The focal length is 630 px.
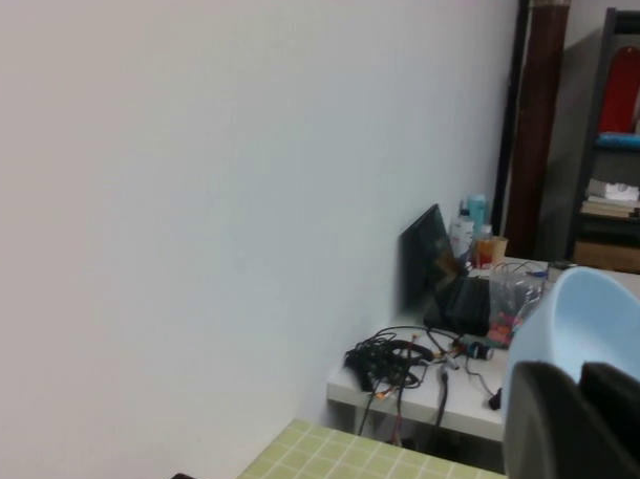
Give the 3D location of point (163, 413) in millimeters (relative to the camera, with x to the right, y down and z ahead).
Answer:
(-150, 167, 605)

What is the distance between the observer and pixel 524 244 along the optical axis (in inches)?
78.13

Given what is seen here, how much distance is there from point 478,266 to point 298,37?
2.947 ft

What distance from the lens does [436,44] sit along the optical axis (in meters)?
1.189

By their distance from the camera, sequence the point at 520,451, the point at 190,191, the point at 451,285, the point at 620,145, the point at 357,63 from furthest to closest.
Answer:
the point at 620,145 > the point at 451,285 > the point at 357,63 > the point at 190,191 > the point at 520,451

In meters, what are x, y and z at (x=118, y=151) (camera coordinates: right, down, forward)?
(-0.158, -0.069, 0.499)

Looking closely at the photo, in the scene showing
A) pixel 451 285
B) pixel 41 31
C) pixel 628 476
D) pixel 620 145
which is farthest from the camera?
pixel 620 145

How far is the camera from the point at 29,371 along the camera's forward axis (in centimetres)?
44.9

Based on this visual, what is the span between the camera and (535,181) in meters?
1.960

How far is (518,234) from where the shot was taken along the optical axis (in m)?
1.980

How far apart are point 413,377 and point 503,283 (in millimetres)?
298

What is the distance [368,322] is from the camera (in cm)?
107.6

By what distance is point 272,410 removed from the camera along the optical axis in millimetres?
805

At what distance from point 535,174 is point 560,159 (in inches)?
4.94

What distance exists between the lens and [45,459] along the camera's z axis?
0.476 metres

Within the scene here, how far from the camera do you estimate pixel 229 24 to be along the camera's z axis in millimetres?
610

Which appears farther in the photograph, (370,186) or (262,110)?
(370,186)

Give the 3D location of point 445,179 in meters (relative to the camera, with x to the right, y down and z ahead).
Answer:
(0.270, -0.129, 1.372)

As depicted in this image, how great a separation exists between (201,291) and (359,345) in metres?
0.461

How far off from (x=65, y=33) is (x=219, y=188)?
0.737 feet

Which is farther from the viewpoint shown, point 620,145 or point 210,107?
point 620,145

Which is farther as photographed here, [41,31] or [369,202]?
[369,202]

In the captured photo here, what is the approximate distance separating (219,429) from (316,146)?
36.4 centimetres
